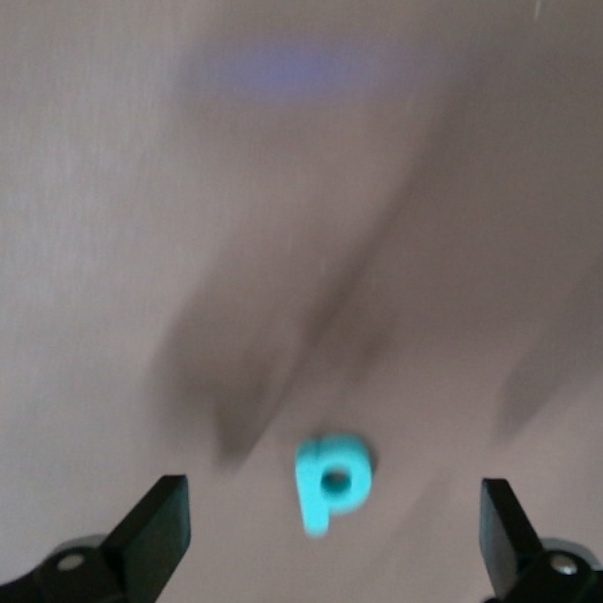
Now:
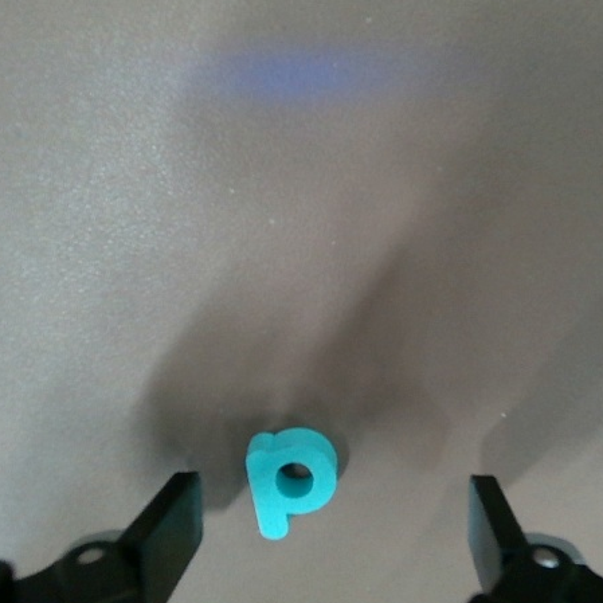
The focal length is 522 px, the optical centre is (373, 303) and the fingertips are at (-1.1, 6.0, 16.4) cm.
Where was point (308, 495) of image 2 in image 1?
[348, 495]
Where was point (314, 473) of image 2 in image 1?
[352, 478]
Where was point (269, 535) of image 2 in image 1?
[313, 533]
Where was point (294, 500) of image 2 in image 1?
[335, 500]
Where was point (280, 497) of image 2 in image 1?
[323, 499]
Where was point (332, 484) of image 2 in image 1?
[367, 484]
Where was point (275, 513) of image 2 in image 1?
[319, 513]
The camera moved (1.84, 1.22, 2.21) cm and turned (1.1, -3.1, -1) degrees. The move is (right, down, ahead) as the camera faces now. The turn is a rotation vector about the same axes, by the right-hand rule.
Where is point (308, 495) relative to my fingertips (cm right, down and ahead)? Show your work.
In image 1: (348, 495)
Lens distortion: small
With the camera's turn undone = (348, 495) rotated by (-1.1, 3.1, 1) degrees = (373, 506)
Parallax in x = 373 - 308 = 65 px
Pixels from centre = 373 - 373 = 0 px
Depth = (focal length * move right - pixels from centre * move ahead) / parallax = (522 * 1.84 - 0 * 2.21) / 65 = (960.48 - 0) / 65 = 960.48 / 65 = 14.8 cm
Right of the camera = (x - centre x) * depth / focal length = (308 - 373) * 14.8 / 522 = -1.8 cm
Down from the camera = (y - centre y) * depth / focal length = (495 - 303) * 14.8 / 522 = 5.4 cm
Offset = (right, down, depth) - fingertips = (-1.8, 5.4, 14.8) - (-1.1, 6.0, 16.4) = (-0.7, -0.6, -1.6) cm
Is that point where the fingertips would close? yes
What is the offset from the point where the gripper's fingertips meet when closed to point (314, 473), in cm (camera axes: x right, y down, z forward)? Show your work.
In image 1: (352, 478)
Lens distortion: small
With the camera's turn undone = (352, 478) rotated by (-1.1, 3.1, 1) degrees = (377, 489)
Parallax in x = 377 - 314 = 63 px
Pixels from centre = 377 - 373 = 4 px
Depth = (focal length * move right - pixels from centre * move ahead) / parallax = (522 * 1.84 - 4 * 2.21) / 63 = (960.48 - 8.84) / 63 = 951.64 / 63 = 15.1 cm
Right of the camera = (x - centre x) * depth / focal length = (314 - 373) * 15.1 / 522 = -1.7 cm
Down from the camera = (y - centre y) * depth / focal length = (473 - 303) * 15.1 / 522 = 4.9 cm
Offset = (right, down, depth) - fingertips = (-1.7, 4.9, 15.1) - (-1.1, 6.0, 16.4) = (-0.6, -1.1, -1.3) cm
Is that point where the fingertips would close? maybe
